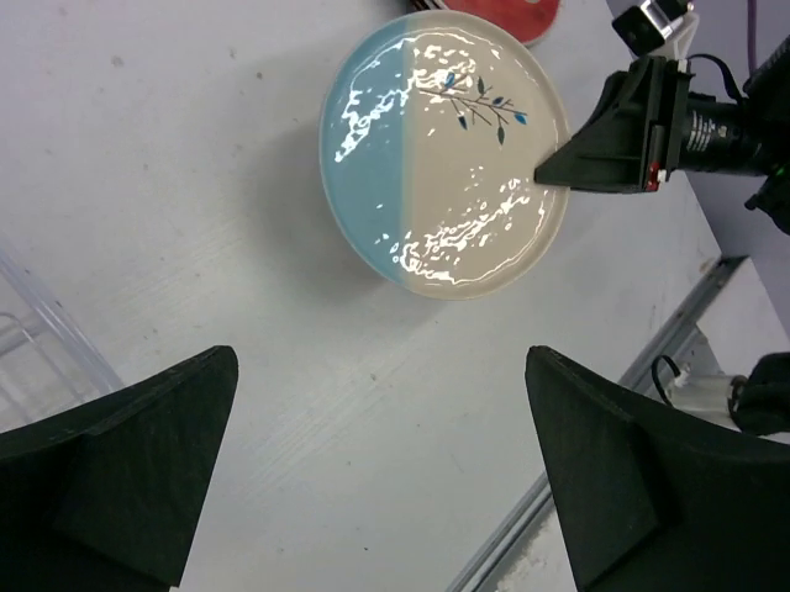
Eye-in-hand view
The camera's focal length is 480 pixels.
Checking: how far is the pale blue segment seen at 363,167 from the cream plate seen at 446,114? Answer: about 7.6 centimetres
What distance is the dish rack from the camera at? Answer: about 32.4 centimetres
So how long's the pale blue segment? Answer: about 13.8 centimetres
